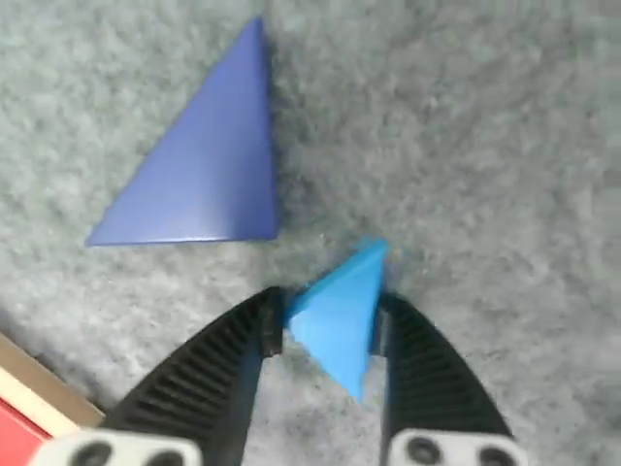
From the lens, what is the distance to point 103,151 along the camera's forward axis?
10.9 centimetres

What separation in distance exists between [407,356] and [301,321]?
2.9cm

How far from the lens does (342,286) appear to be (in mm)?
110

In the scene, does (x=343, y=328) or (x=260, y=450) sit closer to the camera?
(x=343, y=328)

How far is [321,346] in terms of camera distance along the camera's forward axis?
0.377 feet

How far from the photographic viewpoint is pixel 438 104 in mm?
98

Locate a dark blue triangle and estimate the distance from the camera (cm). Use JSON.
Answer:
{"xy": [210, 170], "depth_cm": 10.0}

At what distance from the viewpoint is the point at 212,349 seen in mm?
97

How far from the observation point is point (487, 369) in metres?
0.121

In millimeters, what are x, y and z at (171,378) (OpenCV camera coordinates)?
(-30, 29, 89)

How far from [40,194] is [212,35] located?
2.46 inches

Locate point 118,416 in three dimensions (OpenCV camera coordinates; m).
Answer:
(-0.036, 0.033, 0.079)

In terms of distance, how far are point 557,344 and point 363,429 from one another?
5.9 centimetres

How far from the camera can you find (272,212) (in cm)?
10.1

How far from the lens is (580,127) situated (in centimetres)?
9.7

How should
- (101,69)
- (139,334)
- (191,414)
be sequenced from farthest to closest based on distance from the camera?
(139,334) → (101,69) → (191,414)

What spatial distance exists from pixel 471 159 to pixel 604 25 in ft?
0.121
